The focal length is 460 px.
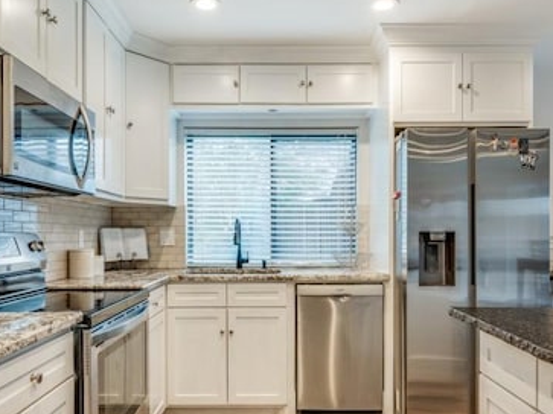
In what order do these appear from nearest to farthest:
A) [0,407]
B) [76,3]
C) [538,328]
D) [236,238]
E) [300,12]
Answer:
[0,407], [538,328], [76,3], [300,12], [236,238]

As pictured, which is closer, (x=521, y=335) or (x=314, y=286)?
(x=521, y=335)

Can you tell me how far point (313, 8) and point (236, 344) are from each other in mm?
2069

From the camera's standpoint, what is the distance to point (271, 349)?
2926 mm

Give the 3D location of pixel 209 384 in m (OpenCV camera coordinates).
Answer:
(-0.43, 1.14, 2.90)

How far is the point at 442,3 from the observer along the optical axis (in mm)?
2680

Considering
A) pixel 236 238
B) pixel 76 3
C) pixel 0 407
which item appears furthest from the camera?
pixel 236 238

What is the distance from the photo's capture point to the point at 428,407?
2.70m

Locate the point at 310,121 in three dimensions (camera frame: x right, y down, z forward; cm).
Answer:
(26, -66, 368)

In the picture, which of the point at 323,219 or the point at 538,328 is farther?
the point at 323,219

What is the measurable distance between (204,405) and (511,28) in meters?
3.04

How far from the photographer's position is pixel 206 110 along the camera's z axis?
3.30 meters

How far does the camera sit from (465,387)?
2.72 m

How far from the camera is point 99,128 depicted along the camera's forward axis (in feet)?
8.44

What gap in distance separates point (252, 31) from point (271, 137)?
893 millimetres

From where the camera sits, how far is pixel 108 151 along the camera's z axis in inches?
107

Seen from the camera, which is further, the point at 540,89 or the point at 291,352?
the point at 540,89

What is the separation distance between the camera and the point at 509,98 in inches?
118

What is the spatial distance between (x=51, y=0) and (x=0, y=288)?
1.22 metres

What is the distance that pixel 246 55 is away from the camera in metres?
3.24

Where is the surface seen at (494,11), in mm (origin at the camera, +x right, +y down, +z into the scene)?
(1248, -1114, 2754)

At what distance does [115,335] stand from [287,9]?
200cm

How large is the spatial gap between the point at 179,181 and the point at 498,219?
2.22 m
